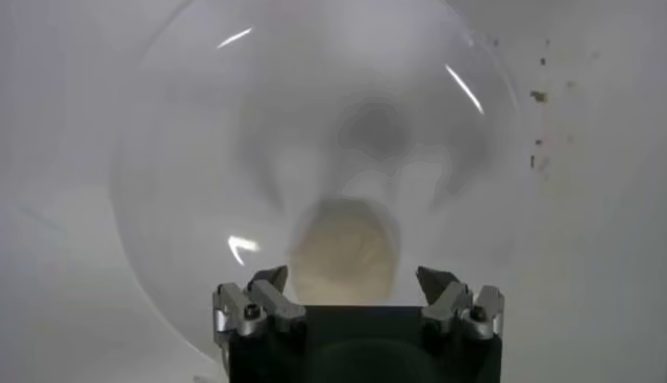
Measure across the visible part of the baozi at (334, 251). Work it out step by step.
Real size: about 9.1 cm
Endpoints: (288, 251), (398, 251)
Apparent size = 398 - 288 = 110 px
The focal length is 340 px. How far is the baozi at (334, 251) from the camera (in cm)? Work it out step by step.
Depth = focal length * real size / apparent size = 340 * 9.1 / 110 = 28.1 cm
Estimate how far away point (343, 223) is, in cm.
28.0
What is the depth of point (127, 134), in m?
0.26
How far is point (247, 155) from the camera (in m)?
0.27
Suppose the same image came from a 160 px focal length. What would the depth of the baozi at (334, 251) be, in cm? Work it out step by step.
Depth = focal length * real size / apparent size = 160 * 9.1 / 110 = 13.2 cm
